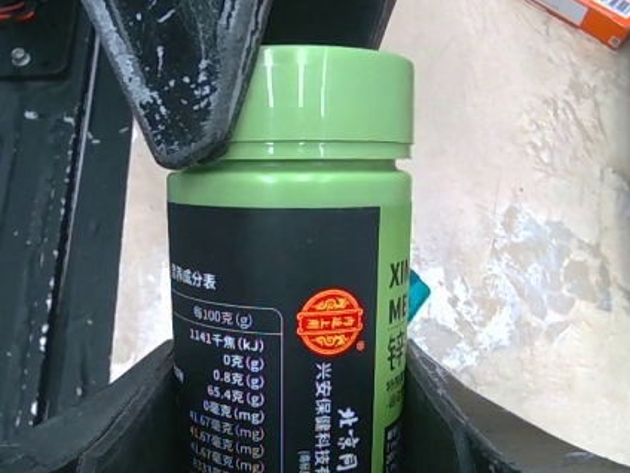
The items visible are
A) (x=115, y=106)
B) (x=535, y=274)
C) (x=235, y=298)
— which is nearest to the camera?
(x=235, y=298)

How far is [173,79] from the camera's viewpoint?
93mm

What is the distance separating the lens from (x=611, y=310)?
0.368 m

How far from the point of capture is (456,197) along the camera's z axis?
40.7 centimetres

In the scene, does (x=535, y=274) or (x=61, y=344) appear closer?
(x=61, y=344)

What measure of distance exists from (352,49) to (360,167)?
0.062ft

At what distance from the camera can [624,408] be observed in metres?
0.338

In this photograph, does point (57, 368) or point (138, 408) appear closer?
point (138, 408)

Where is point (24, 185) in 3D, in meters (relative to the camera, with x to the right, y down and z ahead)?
(-0.202, -0.036, 0.403)

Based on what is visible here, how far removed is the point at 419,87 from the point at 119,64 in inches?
15.16

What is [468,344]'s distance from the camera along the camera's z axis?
0.356 meters

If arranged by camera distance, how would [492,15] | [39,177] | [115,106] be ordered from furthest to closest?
[492,15], [115,106], [39,177]

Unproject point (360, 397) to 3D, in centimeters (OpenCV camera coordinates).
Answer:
(0.8, 3.0, 10.6)

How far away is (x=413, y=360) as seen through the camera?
0.125 m

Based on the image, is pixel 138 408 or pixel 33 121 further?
pixel 33 121

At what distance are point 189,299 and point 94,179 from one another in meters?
0.338

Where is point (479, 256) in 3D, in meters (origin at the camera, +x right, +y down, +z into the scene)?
(0.107, 0.013, 0.385)

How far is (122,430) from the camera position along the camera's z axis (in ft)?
0.278

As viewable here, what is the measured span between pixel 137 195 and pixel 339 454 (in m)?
0.333

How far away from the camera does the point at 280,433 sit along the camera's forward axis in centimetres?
10.2

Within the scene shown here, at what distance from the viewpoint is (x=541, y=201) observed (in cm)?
40.6

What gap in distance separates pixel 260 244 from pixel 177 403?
0.042m

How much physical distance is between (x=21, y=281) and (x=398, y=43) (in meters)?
0.329
